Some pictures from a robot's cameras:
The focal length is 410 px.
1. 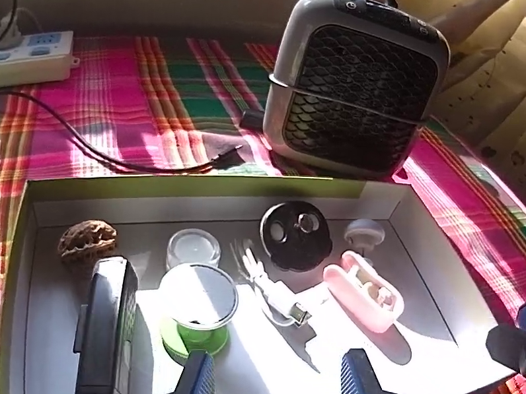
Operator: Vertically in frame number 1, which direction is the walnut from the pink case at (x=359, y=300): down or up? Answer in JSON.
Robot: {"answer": "up"}
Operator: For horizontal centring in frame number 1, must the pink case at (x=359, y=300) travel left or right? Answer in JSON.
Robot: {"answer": "left"}
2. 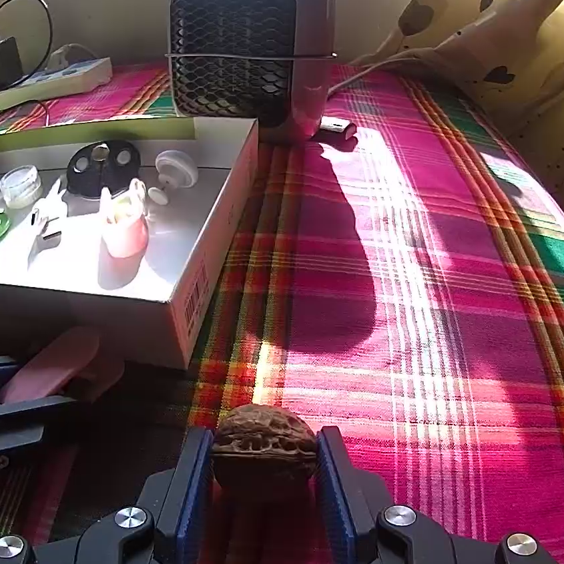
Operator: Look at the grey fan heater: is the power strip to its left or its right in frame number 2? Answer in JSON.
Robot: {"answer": "left"}
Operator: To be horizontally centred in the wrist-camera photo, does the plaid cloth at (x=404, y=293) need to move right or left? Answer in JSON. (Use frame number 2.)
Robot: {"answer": "left"}
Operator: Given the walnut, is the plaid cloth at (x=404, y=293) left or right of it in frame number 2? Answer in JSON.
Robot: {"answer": "right"}
